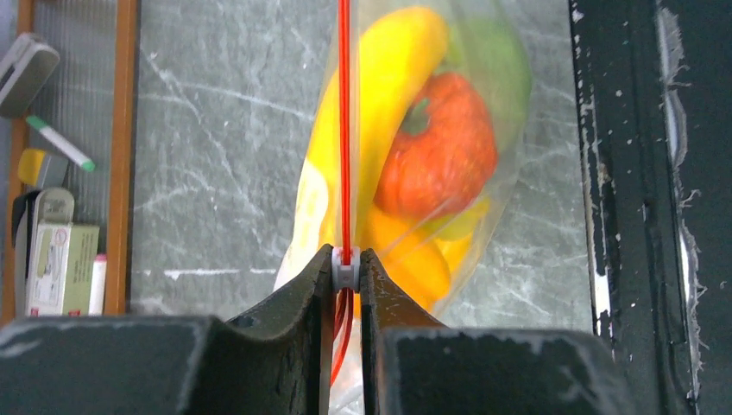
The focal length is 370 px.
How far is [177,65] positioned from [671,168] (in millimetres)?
501

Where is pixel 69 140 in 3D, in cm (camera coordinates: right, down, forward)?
(-37.2, -8.7, 46.4)

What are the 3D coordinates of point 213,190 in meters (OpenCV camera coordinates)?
(-0.167, -0.021, 0.409)

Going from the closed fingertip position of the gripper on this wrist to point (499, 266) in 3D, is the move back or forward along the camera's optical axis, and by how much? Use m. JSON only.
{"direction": "forward", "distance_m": 0.174}

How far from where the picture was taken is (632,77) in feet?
0.987

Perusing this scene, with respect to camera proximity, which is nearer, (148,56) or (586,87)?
(586,87)

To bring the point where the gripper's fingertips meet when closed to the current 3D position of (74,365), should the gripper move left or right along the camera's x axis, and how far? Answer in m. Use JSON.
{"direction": "left", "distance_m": 0.019}

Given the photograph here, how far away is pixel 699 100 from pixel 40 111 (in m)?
0.710

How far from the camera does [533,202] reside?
1.045 feet

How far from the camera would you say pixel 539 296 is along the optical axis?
313 millimetres

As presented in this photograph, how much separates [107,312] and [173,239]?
0.106 m

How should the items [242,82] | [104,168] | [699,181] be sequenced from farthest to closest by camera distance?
[104,168] → [242,82] → [699,181]

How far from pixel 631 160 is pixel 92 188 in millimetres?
565

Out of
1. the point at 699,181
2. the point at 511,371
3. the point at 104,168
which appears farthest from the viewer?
the point at 104,168

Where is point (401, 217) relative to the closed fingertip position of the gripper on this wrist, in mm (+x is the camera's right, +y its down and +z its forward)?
(25, -13, 46)

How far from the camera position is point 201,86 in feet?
1.385

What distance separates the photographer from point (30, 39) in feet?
1.440

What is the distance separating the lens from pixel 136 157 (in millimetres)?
442

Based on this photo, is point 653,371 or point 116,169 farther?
point 116,169

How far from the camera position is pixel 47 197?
42.0cm

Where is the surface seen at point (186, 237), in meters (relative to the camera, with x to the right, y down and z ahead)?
(-0.200, 0.031, 0.416)

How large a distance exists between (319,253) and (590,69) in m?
0.305

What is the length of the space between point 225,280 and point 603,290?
0.357 metres

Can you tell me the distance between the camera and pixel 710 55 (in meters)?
0.285

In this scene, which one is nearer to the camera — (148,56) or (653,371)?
(653,371)

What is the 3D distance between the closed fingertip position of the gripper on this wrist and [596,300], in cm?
25.2

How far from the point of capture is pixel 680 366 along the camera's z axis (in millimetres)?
280
